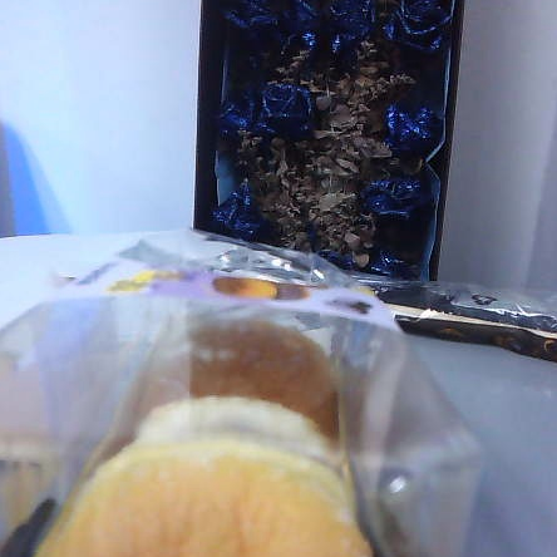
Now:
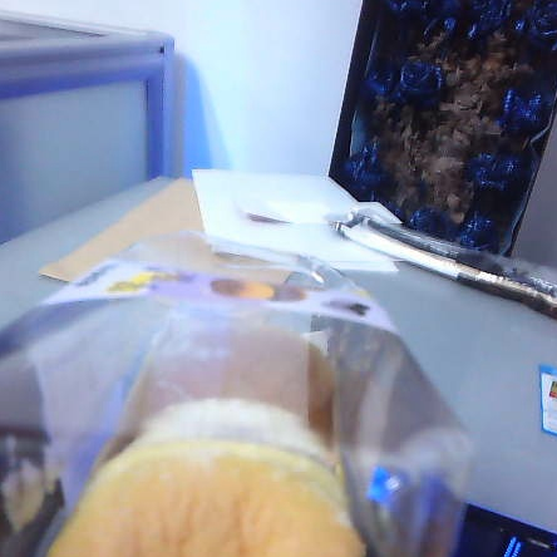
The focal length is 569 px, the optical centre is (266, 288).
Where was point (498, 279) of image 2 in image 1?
[451, 316]
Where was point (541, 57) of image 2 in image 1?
[419, 65]
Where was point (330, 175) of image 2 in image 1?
[197, 226]
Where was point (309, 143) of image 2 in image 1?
[169, 206]
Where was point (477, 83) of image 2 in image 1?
[352, 104]
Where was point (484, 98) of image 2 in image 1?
[364, 120]
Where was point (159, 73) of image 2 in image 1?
out of view
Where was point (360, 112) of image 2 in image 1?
[222, 153]
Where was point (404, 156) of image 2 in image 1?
[284, 197]
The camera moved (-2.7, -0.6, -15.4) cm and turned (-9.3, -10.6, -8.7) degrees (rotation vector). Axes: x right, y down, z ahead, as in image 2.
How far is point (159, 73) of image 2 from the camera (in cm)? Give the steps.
In image 1: out of view, so can't triangulate
Depth by eye ≈ 76.5 cm
